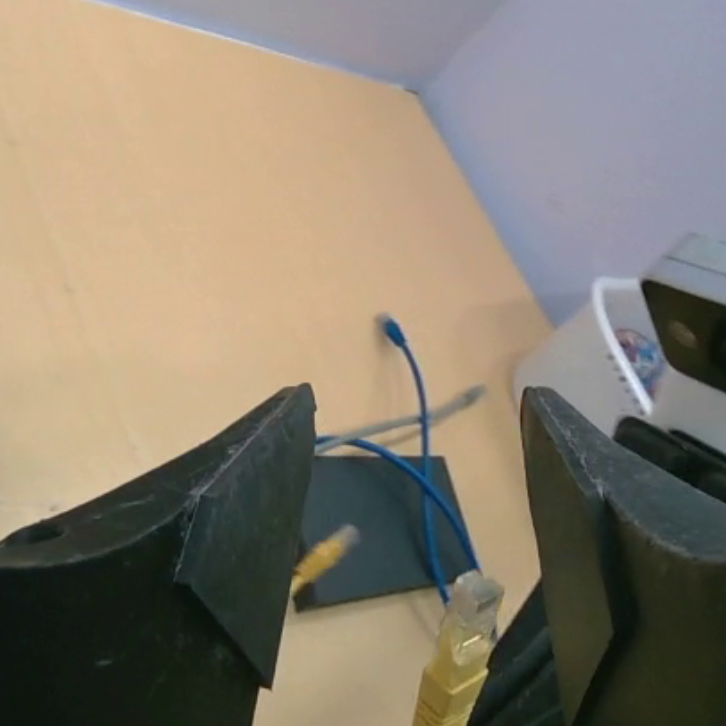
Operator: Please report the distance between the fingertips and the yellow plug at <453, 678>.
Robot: Looks like 6.4cm.
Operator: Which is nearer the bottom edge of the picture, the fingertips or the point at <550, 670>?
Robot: The point at <550, 670> is closer to the bottom edge than the fingertips.
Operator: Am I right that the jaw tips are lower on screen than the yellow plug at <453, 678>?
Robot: No.
